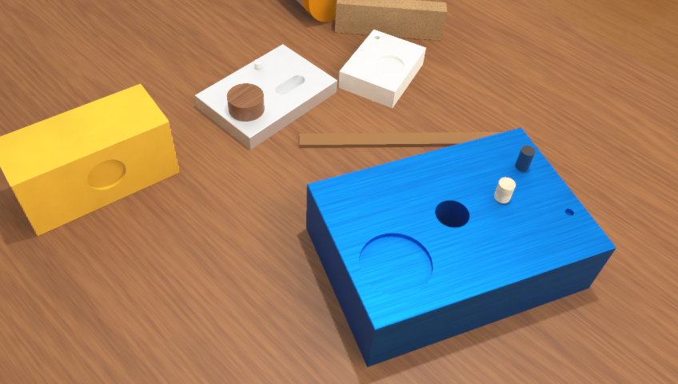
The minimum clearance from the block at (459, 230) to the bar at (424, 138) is 1.1 inches.
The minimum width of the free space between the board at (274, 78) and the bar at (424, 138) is 0.6 inches.
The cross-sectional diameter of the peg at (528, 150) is 0.4 inches.
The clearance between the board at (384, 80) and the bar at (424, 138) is 1.3 inches.
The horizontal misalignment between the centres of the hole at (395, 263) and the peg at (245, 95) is 7.9 inches.
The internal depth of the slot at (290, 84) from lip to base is 0.3 inches.
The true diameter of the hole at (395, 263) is 1.8 inches.
